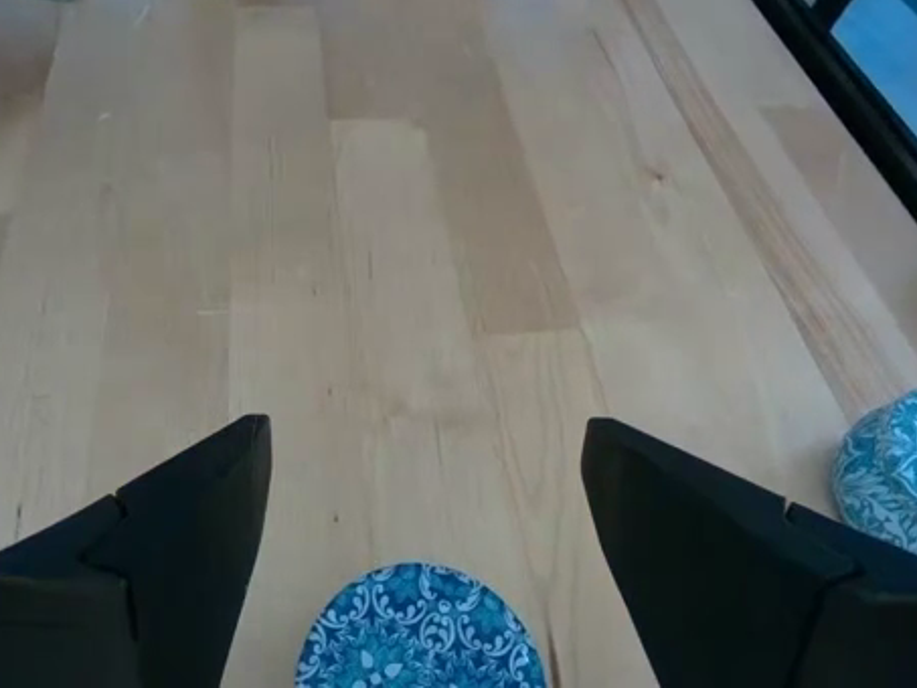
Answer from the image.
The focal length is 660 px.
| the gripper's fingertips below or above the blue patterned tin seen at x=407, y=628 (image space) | above |
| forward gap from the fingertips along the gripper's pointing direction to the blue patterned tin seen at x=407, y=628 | 1.4 in |
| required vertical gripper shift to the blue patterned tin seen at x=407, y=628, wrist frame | down: 2.9 in |
